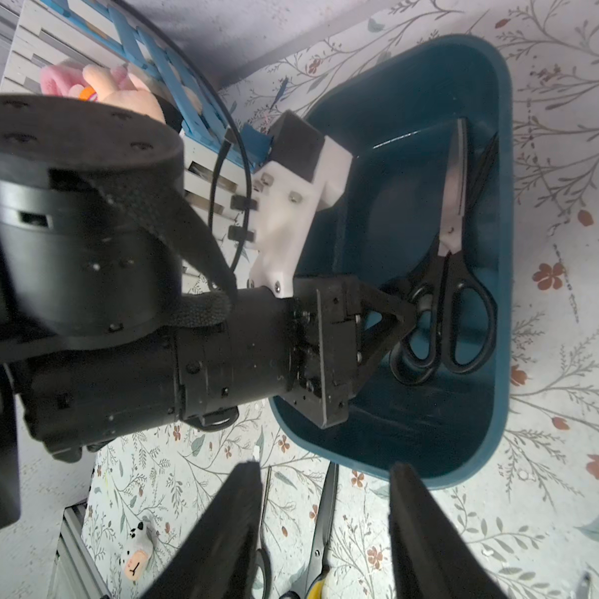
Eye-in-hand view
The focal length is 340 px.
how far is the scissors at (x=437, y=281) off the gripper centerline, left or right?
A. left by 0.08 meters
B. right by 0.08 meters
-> B.
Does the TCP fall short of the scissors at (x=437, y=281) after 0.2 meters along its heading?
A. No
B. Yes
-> A.
